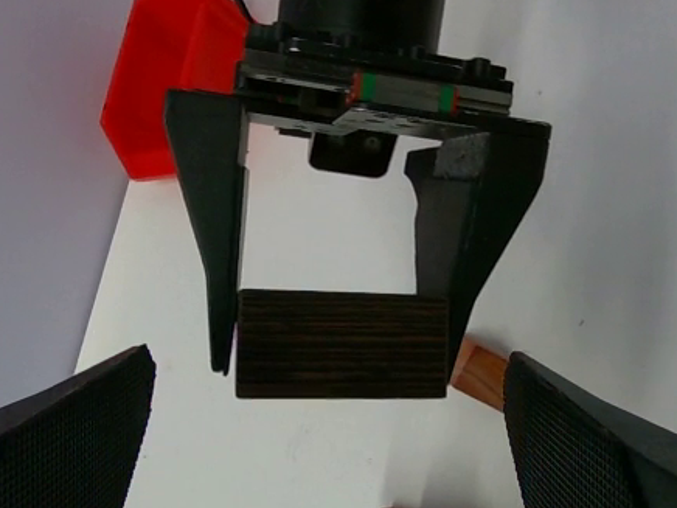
Give the depth of the dark arch block at (343,345) relative to the camera. Report lengths in cm. Just the number. 16.9
Depth estimate for the point at (333,39), please. Report lengths in cm. Just the number. 19.1
Estimate how far from the lens the point at (260,437) is. Report lengths in cm. Just the number. 47.3
Under 20 cm from the camera, the point at (621,339)? No.
i need the depth for the point at (388,474)
Report lengths in cm. Just the number. 40.1
